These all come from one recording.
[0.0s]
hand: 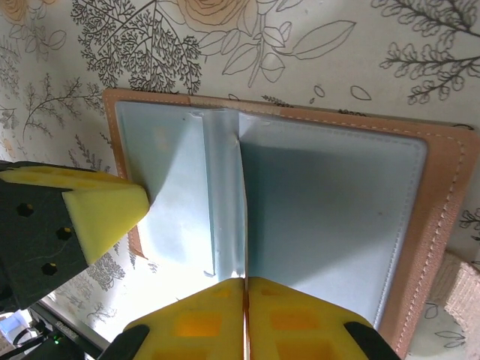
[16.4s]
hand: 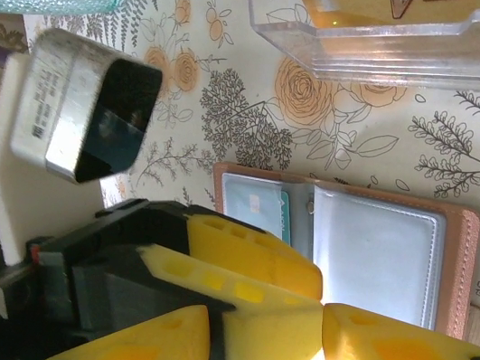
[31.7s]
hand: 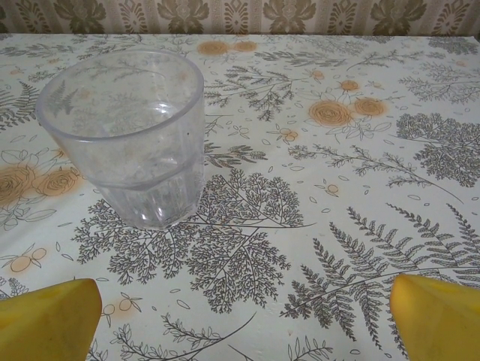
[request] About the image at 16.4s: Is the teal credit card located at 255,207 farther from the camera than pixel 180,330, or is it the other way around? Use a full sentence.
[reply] Comparing how far the teal credit card located at 255,207 and pixel 180,330 are from the camera, the farther is the teal credit card located at 255,207.
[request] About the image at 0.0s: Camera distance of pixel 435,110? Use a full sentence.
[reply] Pixel 435,110 appears at a camera distance of 8.3 cm.
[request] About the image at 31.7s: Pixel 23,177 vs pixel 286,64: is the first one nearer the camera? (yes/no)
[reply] Yes
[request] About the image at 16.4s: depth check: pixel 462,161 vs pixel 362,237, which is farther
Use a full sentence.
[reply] Between pixel 362,237 and pixel 462,161, the one that lies farther from the camera is pixel 362,237.
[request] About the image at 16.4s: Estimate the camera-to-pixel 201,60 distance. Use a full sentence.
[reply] From the lens, pixel 201,60 is about 23.7 cm away.
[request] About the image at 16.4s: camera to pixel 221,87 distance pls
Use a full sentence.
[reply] Relative to the camera, pixel 221,87 sits at a depth of 22.7 cm.
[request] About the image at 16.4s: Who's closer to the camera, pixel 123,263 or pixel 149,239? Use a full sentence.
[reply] Comparing how far pixel 123,263 and pixel 149,239 are from the camera, the nearer is pixel 123,263.
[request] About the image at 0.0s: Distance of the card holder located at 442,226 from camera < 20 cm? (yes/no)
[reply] Yes
